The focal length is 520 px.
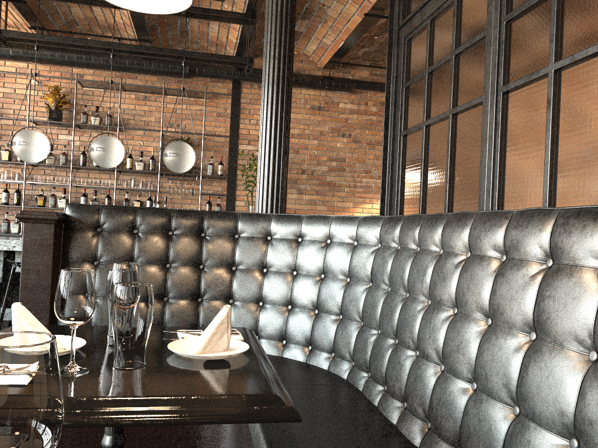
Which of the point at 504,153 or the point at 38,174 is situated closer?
the point at 504,153

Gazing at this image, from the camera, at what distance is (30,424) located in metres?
0.48

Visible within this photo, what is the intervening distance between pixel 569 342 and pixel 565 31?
1.29 metres

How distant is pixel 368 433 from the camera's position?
1596 mm

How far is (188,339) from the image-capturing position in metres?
1.57

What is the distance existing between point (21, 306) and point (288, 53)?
2430mm

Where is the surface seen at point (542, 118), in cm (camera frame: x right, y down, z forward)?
(92, -40, 196)

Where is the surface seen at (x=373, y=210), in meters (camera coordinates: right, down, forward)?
(1.10, -0.19, 7.65)

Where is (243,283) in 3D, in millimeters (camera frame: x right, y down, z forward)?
(-291, 313, 2706)

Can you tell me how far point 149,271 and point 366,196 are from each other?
5.30 meters

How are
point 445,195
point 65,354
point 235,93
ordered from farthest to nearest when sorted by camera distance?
point 235,93, point 445,195, point 65,354

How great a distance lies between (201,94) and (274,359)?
19.2ft

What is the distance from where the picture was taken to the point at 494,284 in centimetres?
137

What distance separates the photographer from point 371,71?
7.65 metres

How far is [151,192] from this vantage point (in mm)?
7429

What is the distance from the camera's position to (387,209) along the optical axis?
137 inches

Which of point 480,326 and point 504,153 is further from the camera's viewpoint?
point 504,153

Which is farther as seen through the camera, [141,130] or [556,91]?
[141,130]

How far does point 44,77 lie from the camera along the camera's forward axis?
7137 millimetres

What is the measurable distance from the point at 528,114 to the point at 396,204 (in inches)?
51.5

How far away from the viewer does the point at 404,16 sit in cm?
334

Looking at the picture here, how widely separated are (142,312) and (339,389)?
1021 mm

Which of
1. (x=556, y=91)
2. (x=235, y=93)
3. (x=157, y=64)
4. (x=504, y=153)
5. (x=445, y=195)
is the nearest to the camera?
(x=556, y=91)
